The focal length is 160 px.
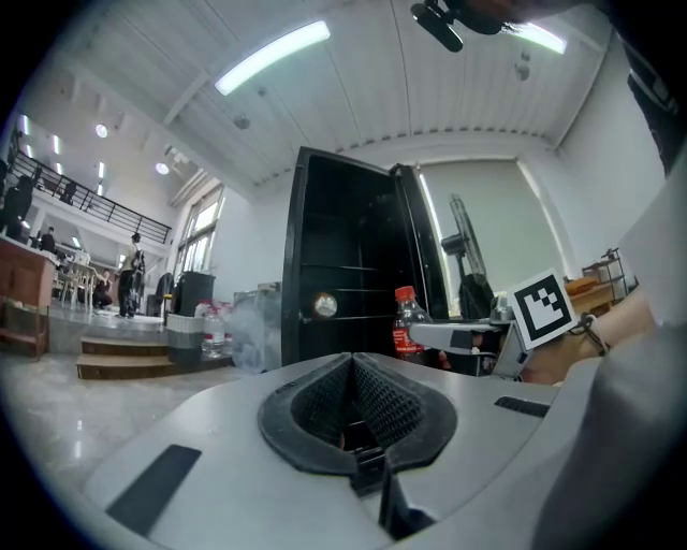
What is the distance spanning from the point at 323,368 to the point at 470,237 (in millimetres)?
1408

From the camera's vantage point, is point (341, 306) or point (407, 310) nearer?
point (407, 310)

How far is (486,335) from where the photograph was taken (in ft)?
0.442

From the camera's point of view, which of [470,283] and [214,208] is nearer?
[470,283]

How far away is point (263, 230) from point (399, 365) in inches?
113.35

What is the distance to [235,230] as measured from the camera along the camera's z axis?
2782 mm

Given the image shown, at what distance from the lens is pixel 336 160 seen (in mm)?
469

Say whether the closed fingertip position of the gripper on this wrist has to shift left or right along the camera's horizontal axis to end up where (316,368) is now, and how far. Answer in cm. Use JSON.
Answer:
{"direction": "left", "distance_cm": 2.6}

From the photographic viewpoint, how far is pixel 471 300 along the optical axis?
1.268 meters

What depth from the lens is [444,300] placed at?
38.9 centimetres

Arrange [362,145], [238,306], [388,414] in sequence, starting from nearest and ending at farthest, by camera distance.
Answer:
1. [388,414]
2. [238,306]
3. [362,145]

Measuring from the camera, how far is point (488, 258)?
1559 mm

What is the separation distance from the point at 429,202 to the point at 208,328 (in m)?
3.061

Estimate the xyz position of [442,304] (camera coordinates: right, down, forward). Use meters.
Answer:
(0.254, 0.081, 0.386)

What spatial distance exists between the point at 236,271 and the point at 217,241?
124.8cm

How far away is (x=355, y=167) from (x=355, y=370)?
1.926 feet

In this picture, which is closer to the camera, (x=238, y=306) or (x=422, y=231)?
(x=422, y=231)

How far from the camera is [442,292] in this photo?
0.393m

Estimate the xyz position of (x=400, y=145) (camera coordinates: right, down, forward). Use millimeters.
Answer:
(811, -1904, 1964)

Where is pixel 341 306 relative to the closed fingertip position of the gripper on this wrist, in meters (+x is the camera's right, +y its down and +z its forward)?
(-0.026, 0.082, 0.545)

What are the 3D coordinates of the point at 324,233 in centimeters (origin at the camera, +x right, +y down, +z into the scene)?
(-9.9, -18.6, 73.3)

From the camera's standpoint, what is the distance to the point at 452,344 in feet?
0.509

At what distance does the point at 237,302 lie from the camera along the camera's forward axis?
5.160 ft

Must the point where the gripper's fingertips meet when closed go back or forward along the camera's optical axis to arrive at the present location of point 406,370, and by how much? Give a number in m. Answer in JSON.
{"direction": "back", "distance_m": 0.027}

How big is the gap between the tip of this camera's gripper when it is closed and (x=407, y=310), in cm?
14.6

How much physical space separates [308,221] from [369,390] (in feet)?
2.403

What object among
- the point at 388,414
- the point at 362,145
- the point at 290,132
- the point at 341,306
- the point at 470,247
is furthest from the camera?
the point at 362,145
